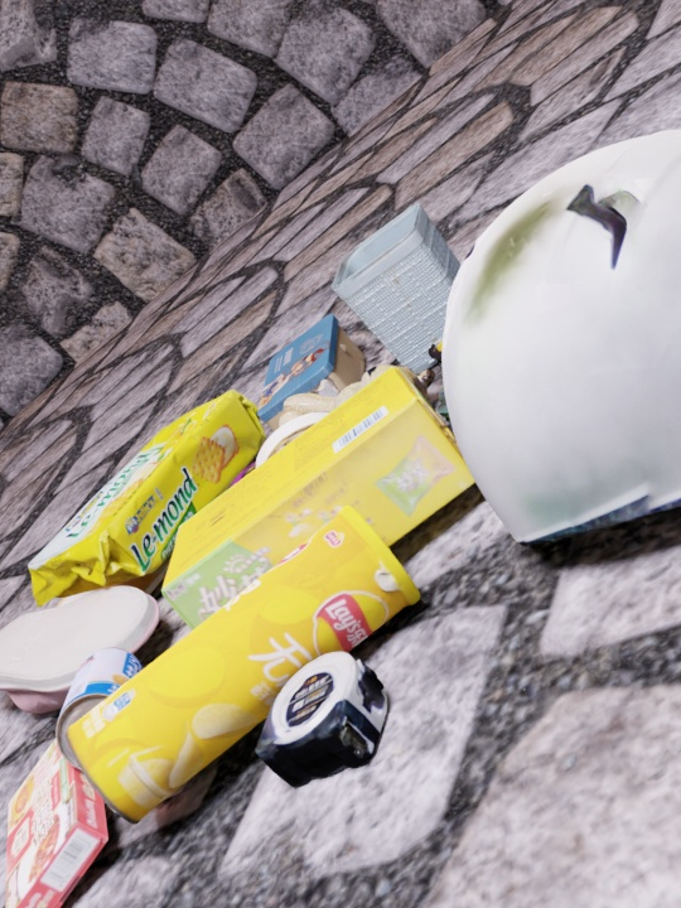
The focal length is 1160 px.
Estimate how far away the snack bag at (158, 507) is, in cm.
108.1
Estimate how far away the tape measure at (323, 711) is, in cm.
62.4
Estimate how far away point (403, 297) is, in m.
0.966
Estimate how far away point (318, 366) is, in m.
1.085
